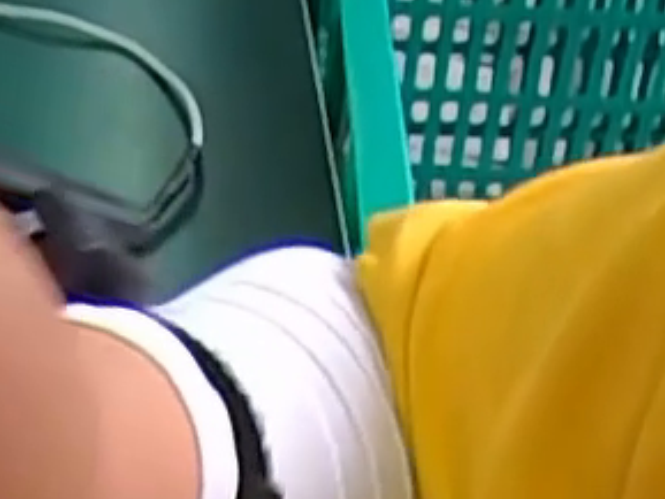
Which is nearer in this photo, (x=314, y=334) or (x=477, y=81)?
(x=314, y=334)

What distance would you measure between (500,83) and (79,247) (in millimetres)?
701

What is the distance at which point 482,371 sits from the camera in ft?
0.840

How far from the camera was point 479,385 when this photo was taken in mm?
255

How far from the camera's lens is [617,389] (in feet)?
0.783

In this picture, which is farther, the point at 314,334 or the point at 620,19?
the point at 620,19

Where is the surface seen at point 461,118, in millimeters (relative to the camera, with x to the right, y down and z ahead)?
(83, -86, 907)

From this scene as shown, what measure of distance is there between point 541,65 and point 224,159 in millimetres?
209

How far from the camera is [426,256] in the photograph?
292 millimetres

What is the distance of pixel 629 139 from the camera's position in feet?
2.945

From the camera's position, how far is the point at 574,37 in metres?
0.840

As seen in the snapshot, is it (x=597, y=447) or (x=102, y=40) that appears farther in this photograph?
(x=102, y=40)

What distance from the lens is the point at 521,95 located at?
886 millimetres

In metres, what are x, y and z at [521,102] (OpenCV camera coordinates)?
(0.119, -0.094, 0.887)

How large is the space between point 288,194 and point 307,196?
1.3 cm

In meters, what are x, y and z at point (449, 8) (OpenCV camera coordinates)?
(0.071, -0.148, 0.844)

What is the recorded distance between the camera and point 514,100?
0.886 metres

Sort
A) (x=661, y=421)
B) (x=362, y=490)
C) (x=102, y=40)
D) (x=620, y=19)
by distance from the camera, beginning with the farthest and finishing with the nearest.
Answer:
(x=620, y=19) > (x=102, y=40) > (x=362, y=490) > (x=661, y=421)

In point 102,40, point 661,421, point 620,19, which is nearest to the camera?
point 661,421

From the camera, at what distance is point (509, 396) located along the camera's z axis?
0.824ft

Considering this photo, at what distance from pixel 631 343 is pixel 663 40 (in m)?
0.632

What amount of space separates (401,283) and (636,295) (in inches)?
2.72
